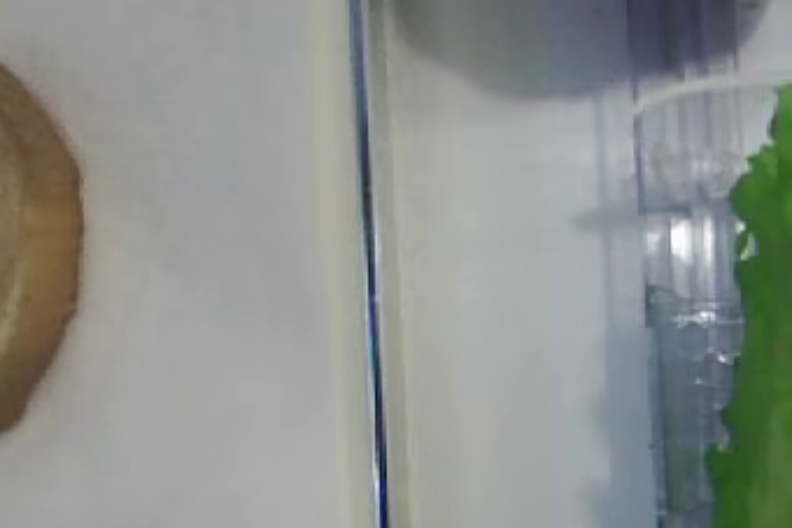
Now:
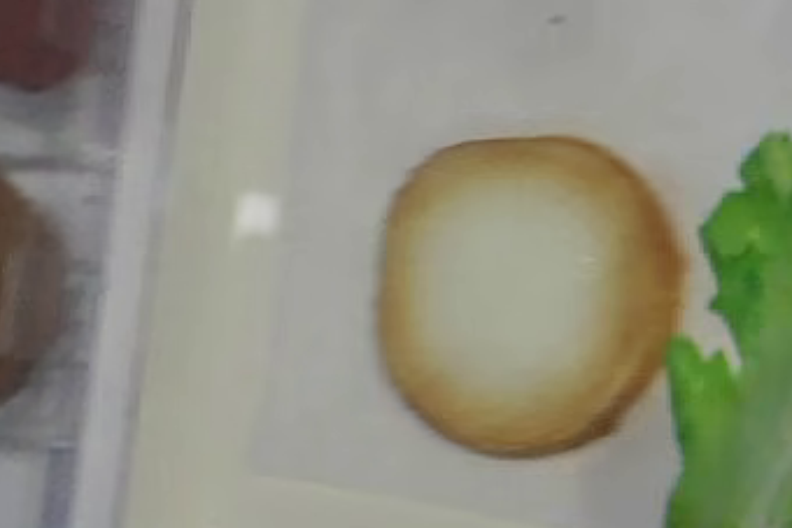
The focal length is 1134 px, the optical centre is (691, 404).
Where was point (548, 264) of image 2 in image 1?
out of view
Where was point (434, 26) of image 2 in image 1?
out of view
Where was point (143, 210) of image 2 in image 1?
out of view
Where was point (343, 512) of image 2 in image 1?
out of view
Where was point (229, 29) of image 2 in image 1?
out of view
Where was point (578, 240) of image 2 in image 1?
out of view
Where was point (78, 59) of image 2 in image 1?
out of view
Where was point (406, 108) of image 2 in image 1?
out of view
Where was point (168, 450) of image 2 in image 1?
out of view
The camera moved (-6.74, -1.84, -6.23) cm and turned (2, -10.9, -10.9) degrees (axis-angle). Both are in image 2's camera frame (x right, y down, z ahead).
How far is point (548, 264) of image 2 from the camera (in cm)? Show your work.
Match in image 1: out of view, so can't triangulate
Estimated depth ≈ 31.7 cm
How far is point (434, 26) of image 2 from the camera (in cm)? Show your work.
Match in image 1: out of view, so can't triangulate
Estimated depth ≈ 35.9 cm
